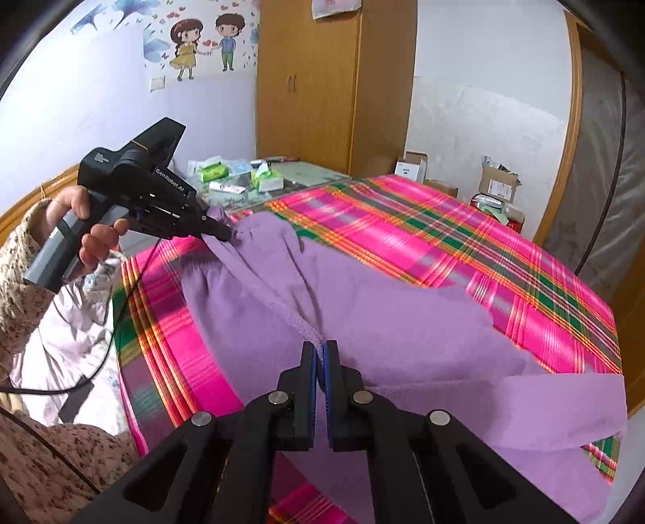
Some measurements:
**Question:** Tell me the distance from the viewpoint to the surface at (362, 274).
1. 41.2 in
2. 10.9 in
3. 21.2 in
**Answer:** 2

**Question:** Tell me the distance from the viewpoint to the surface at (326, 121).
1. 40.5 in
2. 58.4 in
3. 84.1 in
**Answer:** 1

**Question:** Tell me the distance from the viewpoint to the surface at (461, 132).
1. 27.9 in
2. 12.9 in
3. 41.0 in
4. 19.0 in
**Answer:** 3

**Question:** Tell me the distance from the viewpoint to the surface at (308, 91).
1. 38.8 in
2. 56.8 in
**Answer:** 1

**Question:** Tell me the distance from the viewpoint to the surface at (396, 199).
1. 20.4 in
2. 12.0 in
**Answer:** 1

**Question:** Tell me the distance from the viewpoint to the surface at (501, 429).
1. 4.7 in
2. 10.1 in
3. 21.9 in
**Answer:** 1

